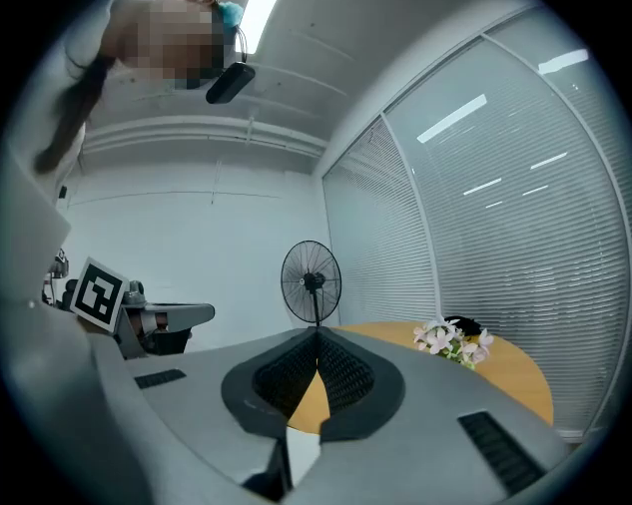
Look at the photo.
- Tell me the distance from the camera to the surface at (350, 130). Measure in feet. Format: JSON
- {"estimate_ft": 4.6}
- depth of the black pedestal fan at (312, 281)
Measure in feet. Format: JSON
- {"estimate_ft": 4.7}
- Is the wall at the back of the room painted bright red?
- No, it's white.
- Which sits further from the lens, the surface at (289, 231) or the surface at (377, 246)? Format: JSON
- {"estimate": "surface at (289, 231)"}
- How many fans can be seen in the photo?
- There is one fan.
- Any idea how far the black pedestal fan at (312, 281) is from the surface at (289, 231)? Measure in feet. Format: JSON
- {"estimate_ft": 2.6}
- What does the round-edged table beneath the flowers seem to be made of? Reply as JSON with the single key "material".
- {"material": "wood"}
